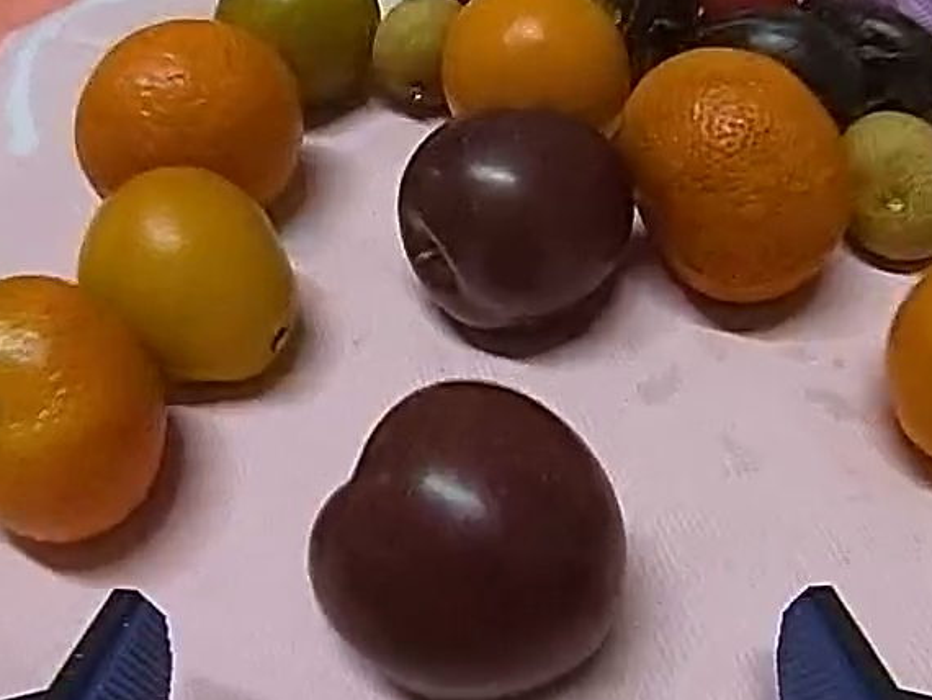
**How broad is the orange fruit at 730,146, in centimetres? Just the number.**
3.5

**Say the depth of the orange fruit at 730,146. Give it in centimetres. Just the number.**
15.2

